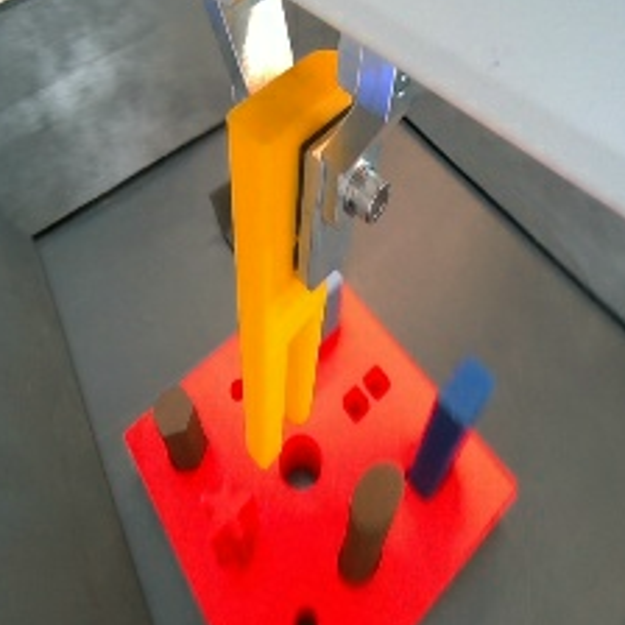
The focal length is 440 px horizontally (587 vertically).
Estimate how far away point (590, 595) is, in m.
0.34
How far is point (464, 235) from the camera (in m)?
0.51
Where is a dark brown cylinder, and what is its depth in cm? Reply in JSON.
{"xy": [369, 523], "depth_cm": 23.2}
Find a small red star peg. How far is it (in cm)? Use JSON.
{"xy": [232, 534], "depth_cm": 28.8}
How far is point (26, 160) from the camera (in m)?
0.55
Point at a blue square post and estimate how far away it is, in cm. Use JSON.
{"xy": [450, 425], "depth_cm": 26.3}
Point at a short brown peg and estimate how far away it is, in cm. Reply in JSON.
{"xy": [177, 425], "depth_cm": 32.2}
